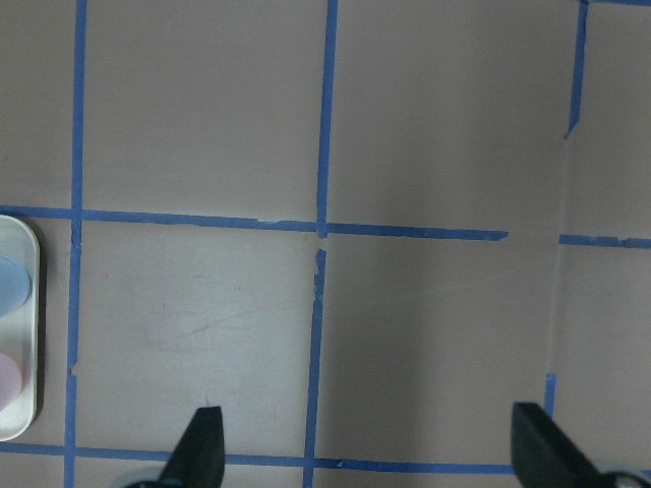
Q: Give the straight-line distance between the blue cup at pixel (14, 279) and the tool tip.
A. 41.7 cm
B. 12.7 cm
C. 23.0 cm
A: A.
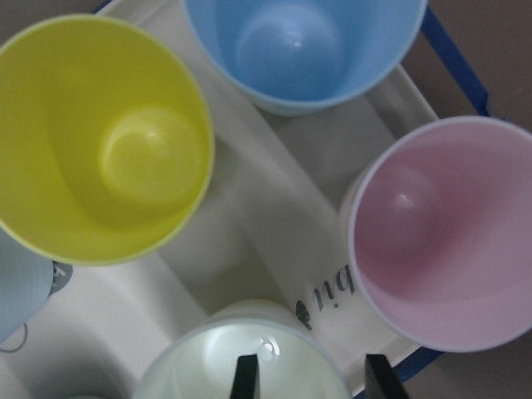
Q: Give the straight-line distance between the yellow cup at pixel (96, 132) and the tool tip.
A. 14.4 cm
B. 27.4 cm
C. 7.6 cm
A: A.
